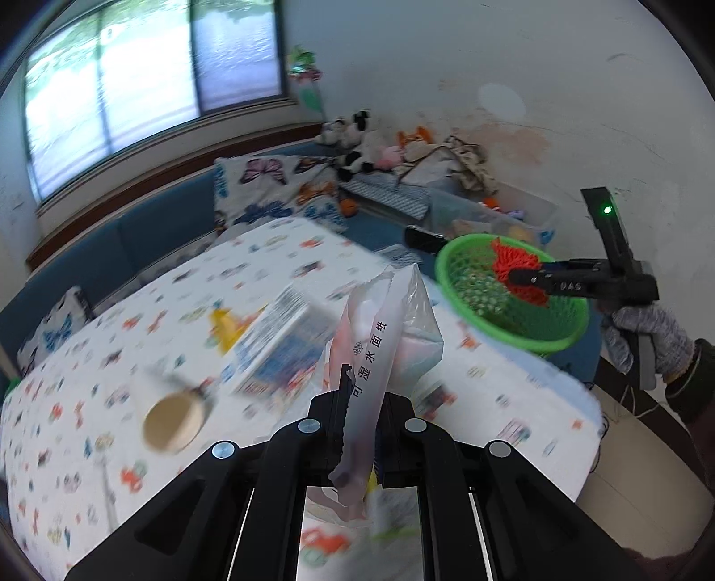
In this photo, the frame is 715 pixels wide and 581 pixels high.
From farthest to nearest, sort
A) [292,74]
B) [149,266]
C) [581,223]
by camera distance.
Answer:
1. [292,74]
2. [149,266]
3. [581,223]

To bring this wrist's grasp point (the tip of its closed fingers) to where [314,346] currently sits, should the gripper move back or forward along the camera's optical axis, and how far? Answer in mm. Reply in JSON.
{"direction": "forward", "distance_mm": 111}

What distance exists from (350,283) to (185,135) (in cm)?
178.3

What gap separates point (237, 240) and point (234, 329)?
0.318 metres

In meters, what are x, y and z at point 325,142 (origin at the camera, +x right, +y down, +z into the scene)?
(-0.163, -0.848, 1.262)

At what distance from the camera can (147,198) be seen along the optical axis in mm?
916

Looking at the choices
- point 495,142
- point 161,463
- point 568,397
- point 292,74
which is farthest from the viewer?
point 292,74

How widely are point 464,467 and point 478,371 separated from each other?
0.771 feet

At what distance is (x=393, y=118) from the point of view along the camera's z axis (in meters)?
1.129

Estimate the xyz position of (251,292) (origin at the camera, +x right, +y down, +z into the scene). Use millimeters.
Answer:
(-163, -19, 405)

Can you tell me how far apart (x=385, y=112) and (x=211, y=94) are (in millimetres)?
1261

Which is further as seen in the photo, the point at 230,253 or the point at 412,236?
the point at 412,236

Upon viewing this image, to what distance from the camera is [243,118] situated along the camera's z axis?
148.2cm

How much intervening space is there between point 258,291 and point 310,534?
1.104 ft

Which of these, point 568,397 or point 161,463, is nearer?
point 161,463

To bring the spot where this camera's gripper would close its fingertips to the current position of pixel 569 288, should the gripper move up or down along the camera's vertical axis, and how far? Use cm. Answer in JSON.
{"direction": "up", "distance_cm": 4.9}

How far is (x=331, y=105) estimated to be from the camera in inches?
53.56

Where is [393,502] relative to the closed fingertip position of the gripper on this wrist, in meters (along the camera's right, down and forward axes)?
(0.024, 0.094, 0.014)

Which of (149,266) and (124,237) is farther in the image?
(149,266)

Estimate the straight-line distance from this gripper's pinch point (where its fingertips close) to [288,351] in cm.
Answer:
11.1

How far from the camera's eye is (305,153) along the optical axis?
123.8cm

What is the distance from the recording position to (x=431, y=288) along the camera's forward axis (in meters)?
0.385

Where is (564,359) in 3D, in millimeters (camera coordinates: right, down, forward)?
(588, 155, 606)

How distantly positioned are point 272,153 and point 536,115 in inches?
47.35

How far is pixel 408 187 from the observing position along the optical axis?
1047mm

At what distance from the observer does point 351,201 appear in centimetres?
131.7

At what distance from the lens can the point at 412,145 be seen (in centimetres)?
103.9
